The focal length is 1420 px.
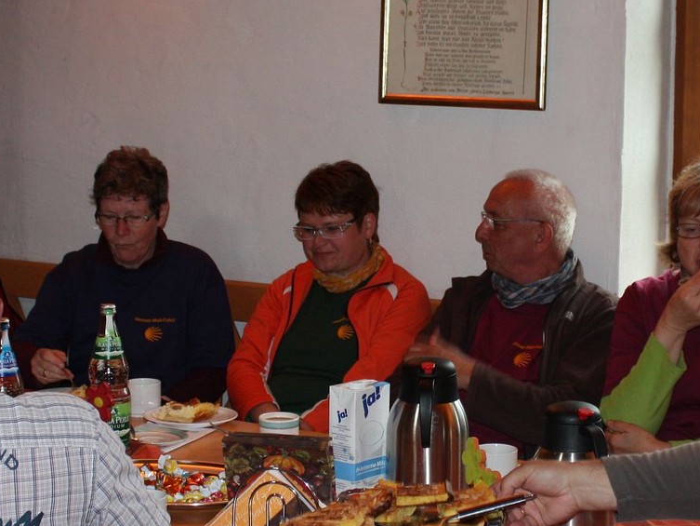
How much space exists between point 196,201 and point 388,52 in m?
0.84

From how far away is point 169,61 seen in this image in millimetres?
4534

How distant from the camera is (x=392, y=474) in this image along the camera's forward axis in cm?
247

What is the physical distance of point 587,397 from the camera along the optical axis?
3.27 meters

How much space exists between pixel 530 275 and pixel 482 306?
0.18 meters

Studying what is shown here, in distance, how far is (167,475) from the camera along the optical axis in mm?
2497

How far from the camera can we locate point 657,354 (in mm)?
2943

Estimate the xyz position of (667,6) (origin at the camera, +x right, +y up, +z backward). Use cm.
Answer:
(89, 72, -391)

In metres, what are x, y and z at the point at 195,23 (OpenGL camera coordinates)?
(-0.48, 0.75, -4.47)

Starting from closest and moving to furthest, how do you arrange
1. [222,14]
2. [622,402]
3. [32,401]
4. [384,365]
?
[32,401] < [622,402] < [384,365] < [222,14]

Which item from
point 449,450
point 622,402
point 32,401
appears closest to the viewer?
point 32,401

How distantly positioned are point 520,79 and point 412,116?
37 centimetres

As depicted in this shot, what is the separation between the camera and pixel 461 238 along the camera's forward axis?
4.08 metres

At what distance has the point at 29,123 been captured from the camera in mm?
4841

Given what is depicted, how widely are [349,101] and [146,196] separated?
714mm

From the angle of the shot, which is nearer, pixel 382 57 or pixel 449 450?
pixel 449 450

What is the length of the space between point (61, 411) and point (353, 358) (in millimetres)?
1916

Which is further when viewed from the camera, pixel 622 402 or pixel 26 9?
pixel 26 9

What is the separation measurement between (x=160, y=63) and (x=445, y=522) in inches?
107

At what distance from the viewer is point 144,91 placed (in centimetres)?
459

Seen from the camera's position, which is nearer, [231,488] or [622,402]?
[231,488]

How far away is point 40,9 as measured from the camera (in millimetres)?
4758

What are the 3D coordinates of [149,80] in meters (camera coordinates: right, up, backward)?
(-0.64, 0.58, -4.58)
